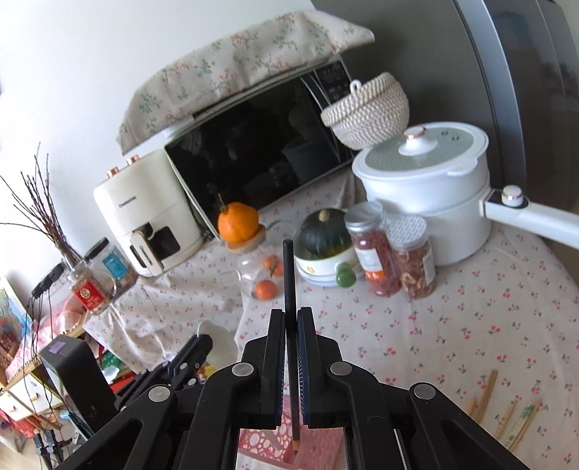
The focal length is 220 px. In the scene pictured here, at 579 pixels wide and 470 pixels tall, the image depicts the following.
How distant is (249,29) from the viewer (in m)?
0.429

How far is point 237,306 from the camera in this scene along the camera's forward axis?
0.721 metres

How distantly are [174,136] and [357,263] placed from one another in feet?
1.452

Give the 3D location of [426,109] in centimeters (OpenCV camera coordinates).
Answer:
(36.3, -35.8, 58.8)

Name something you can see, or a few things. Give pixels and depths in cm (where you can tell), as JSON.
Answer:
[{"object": "black chopstick", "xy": [288, 275]}, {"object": "pink patterned container", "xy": [318, 447], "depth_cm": 21.0}]

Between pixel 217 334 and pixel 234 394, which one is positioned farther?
pixel 217 334

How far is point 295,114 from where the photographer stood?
21.83 inches

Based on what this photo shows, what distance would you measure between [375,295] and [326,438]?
25.4 cm

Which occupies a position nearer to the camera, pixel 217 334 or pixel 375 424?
pixel 375 424

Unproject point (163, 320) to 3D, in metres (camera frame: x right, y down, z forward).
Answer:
(-0.352, 0.212, 0.657)

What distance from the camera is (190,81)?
44.1 cm

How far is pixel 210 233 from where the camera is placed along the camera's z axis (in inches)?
27.49

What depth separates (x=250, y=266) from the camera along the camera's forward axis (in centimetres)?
52.0

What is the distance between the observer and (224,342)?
25.3 cm

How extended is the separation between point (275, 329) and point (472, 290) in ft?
1.209

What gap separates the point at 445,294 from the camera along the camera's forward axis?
35.7 centimetres

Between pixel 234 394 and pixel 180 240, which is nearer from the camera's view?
pixel 234 394
